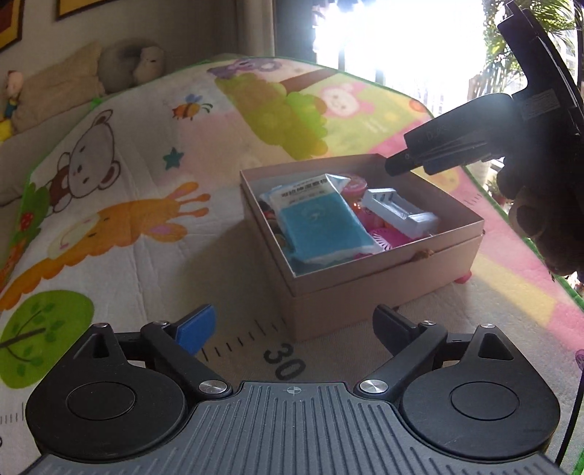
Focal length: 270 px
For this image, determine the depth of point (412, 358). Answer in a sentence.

From where the picture was taken, point (412, 358) is about 0.073 m away.

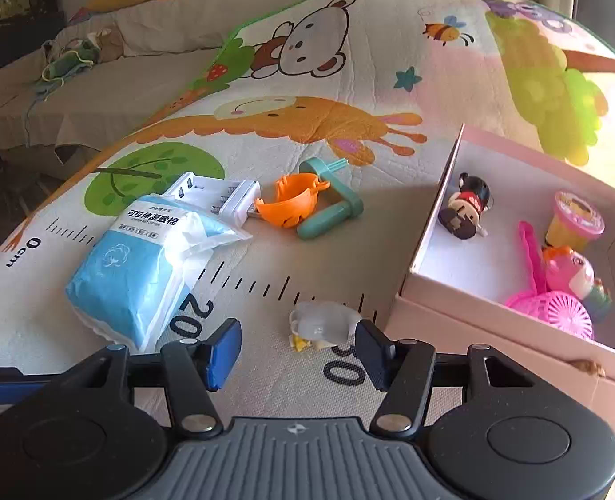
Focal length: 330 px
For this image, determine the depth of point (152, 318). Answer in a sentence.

From where the picture was taken, point (152, 318) is about 0.165 m away.

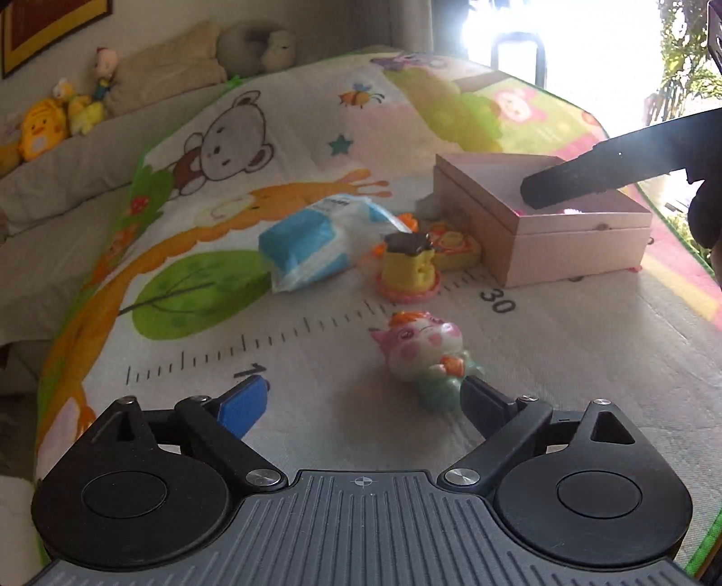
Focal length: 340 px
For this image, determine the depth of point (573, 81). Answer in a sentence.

From where the picture was taken, point (573, 81) is about 1.839 m away.

